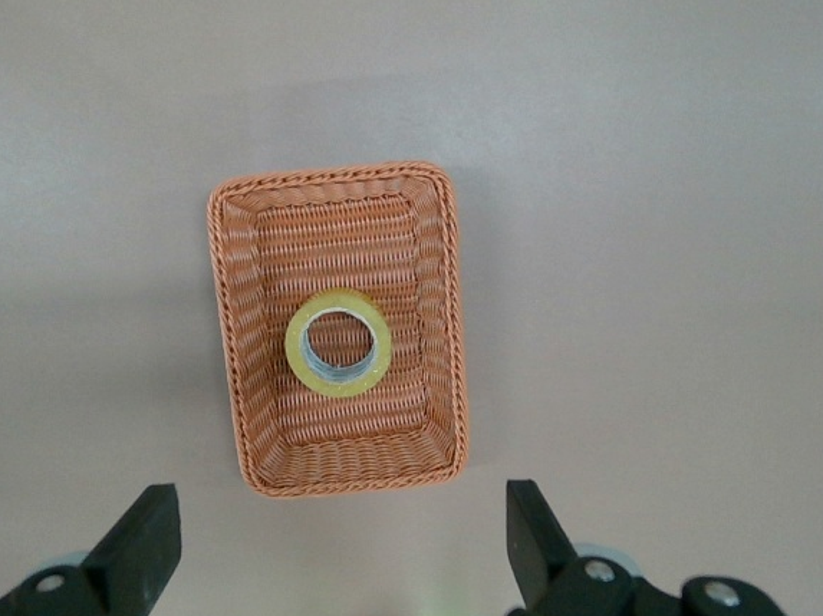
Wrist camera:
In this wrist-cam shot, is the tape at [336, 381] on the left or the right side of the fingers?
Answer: left
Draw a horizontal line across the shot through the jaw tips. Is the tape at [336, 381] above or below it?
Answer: above
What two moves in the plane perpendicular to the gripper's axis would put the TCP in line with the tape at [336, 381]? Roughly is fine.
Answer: 3 cm to the left, 9 cm down
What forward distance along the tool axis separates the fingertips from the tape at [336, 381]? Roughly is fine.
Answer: 43 cm
